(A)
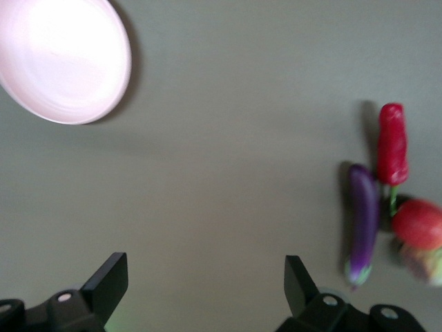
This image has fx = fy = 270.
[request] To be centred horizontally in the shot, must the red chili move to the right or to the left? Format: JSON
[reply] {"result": "left"}
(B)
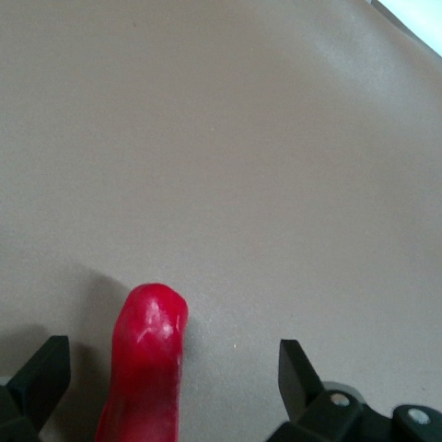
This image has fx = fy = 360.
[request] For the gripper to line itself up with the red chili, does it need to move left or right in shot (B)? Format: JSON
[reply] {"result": "left"}
